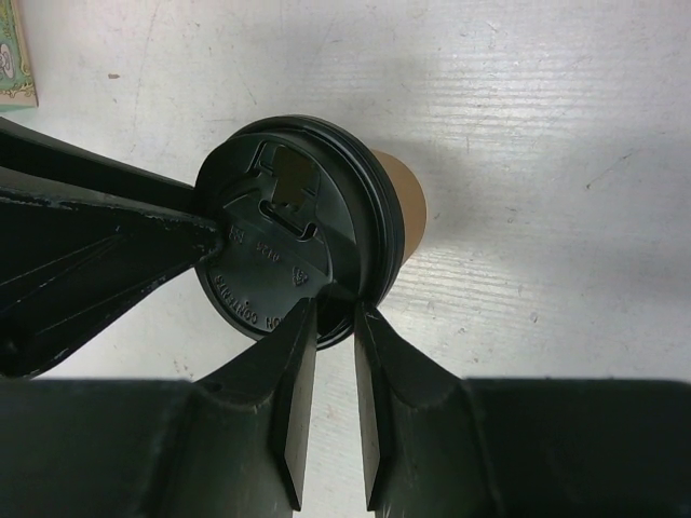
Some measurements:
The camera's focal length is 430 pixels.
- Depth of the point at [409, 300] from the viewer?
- It's roughly 24.3 cm from the lens.
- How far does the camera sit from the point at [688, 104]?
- Approximately 16.8 cm.
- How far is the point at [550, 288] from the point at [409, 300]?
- Straight line: 7.3 cm.
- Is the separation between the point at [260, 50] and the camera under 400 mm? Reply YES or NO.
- YES.
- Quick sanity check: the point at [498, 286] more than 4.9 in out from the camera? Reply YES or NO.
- YES.
